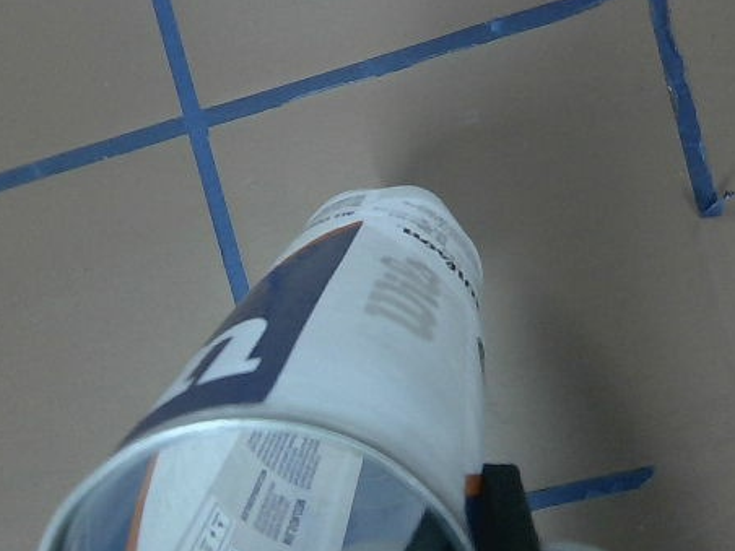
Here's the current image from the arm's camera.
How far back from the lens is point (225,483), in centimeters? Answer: Close to 19.0 cm.
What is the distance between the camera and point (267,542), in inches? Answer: Depth: 7.3 in.
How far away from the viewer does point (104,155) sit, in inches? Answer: Roughly 16.5 in.
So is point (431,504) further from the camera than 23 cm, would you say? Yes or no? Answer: No
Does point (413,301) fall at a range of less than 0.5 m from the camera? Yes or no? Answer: Yes
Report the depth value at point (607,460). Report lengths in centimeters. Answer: Somewhere near 38.3 cm.
